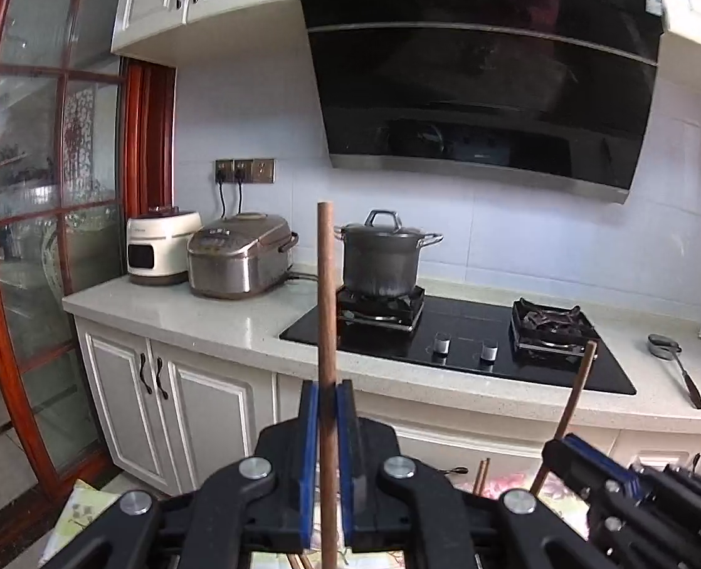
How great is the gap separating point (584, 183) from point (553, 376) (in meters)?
0.58

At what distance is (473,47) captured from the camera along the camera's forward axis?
78.0cm

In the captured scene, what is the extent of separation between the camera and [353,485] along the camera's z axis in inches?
2.92

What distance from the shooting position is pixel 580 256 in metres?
1.07

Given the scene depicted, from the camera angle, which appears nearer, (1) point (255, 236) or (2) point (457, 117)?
(2) point (457, 117)

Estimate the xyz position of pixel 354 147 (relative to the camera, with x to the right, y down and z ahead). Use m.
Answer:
(0.015, -0.401, 1.087)

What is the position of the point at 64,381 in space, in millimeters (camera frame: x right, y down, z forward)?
(-1104, 369, 1168)

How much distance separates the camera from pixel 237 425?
895mm

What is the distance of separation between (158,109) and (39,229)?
0.69 metres

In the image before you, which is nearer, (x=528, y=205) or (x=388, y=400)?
(x=388, y=400)

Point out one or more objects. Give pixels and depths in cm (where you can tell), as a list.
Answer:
- ladle (671, 350)
- steel rice cooker (240, 256): 102.0 cm
- white cooker (157, 248): 109.9 cm
- grey lidded pot (381, 261): 90.2 cm
- black hood (480, 87): 85.0 cm
- pale counter (192, 313): 95.7 cm

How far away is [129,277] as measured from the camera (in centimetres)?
122.4

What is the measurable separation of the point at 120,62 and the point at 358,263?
1294 mm

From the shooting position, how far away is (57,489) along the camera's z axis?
1025 mm

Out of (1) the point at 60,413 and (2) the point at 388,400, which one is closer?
(2) the point at 388,400

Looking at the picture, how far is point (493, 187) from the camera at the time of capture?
3.645 feet

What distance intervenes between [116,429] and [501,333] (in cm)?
126.5

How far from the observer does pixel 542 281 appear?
1.14m
